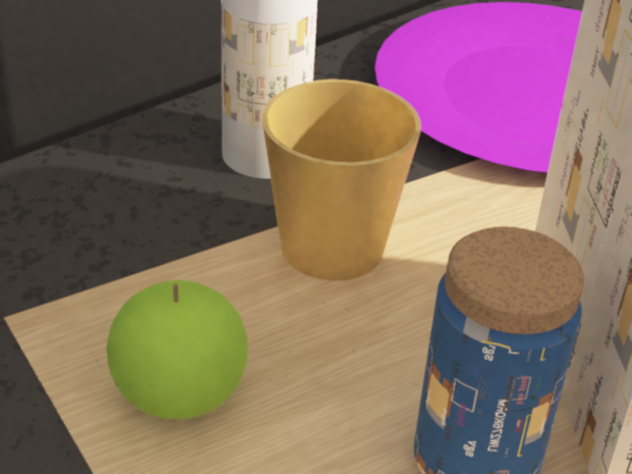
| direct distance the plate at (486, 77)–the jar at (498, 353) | 42.7 cm |
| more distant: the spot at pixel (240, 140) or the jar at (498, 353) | the spot at pixel (240, 140) |
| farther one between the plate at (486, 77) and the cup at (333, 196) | the plate |
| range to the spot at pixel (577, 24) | 91.7 cm |
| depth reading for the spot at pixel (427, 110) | 80.3 cm |
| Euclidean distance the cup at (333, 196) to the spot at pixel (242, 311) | 8.7 cm |
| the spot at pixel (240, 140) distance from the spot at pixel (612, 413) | 31.9 cm |
